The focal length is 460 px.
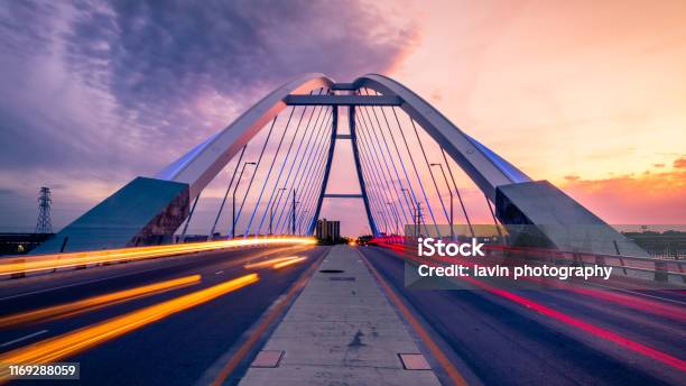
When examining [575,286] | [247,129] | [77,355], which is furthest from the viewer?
[247,129]

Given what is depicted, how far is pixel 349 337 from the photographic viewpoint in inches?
262

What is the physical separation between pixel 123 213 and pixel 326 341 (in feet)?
70.3

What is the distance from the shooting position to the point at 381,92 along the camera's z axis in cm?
4469

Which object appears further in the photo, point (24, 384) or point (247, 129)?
point (247, 129)

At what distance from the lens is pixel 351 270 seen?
735 inches

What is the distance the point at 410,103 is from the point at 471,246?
12.7 meters

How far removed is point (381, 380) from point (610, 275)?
61.0 feet

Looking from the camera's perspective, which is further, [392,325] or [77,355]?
[392,325]

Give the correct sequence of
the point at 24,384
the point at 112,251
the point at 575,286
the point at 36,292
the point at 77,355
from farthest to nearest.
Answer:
the point at 112,251, the point at 575,286, the point at 36,292, the point at 77,355, the point at 24,384

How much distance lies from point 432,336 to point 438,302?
370 centimetres

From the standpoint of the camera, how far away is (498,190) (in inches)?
1041

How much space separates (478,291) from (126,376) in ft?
33.2

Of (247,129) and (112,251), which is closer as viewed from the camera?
(112,251)

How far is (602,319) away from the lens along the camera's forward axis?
352 inches

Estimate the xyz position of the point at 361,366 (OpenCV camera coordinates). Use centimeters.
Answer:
(21, 195, 520)

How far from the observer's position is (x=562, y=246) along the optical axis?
21.8 metres

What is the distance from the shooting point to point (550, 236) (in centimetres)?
2234

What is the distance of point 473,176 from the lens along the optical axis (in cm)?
2920

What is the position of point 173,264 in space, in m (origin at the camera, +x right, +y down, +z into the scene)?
(-8.69, 3.64, 23.55)

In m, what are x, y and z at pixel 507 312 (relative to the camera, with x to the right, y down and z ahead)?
(3.31, 2.41, 9.29)

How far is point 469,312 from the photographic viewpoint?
916cm

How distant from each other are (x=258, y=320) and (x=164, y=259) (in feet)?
70.6
